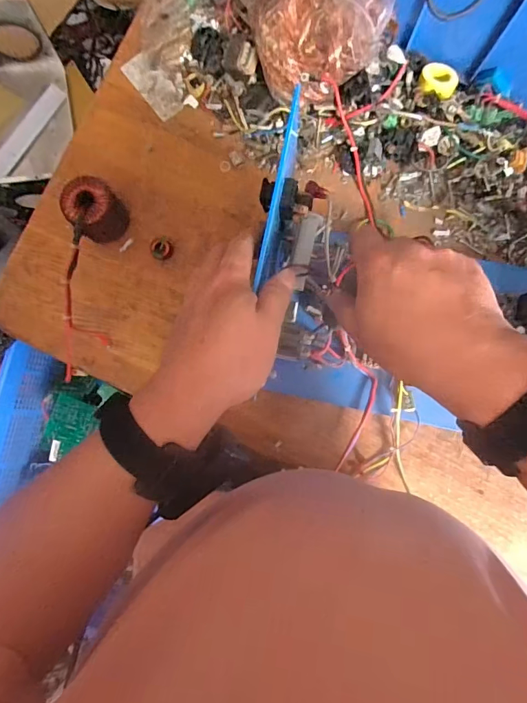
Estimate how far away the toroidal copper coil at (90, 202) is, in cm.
49.8
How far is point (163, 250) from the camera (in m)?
0.545
